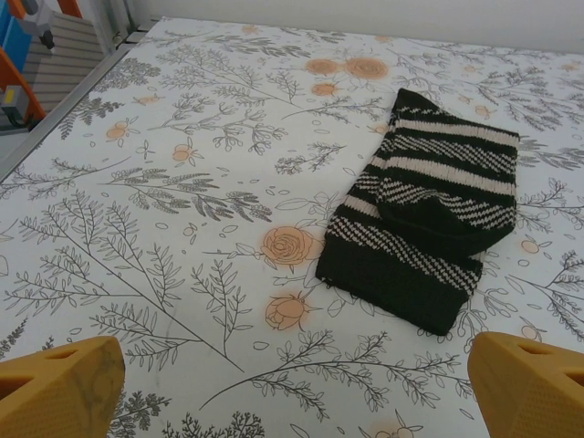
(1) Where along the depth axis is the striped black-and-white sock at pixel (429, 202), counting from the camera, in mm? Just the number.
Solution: 204
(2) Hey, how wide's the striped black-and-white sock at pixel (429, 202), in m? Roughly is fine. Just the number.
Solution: 0.09
